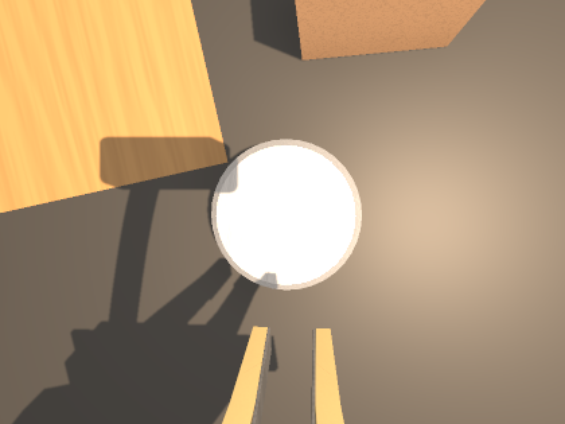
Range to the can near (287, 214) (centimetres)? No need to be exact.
19 cm
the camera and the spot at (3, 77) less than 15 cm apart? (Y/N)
N
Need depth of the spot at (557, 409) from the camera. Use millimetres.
214 mm
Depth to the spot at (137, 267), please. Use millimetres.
241 mm
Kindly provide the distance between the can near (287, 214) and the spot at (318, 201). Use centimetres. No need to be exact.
2 cm
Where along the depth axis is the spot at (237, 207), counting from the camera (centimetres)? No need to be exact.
20 cm
